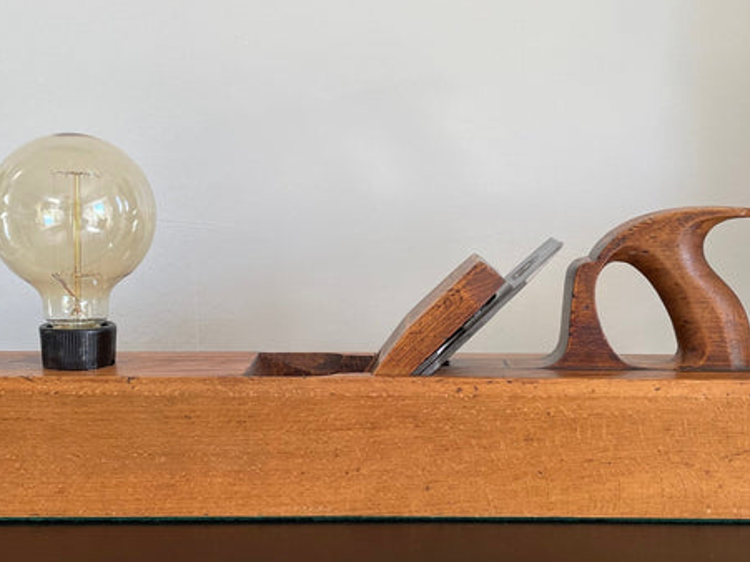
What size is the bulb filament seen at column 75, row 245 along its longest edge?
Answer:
8.1cm
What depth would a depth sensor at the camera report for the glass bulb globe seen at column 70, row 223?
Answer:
87.9cm
